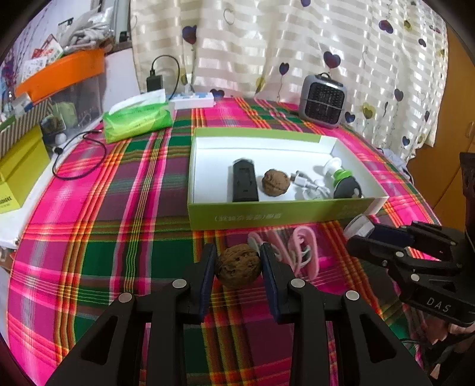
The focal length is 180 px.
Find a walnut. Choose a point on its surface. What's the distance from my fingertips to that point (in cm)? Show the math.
Where the fingertips would meet: at (237, 249), depth ≈ 13.1 cm
Walnut: at (238, 265), depth ≈ 10.1 cm
Ahead = object depth - fingertip depth = 10.1 - 13.1 = -3.0 cm
Right of the fingertips ≈ 0.1 cm
Down from the fingertips ≈ 0.2 cm
Distance = √(ahead² + right² + down²) = √((-3.0)² + 0.1² + 0.2²) = 3.0 cm
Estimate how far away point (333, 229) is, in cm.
17.9
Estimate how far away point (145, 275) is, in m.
0.13
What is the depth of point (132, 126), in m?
0.27
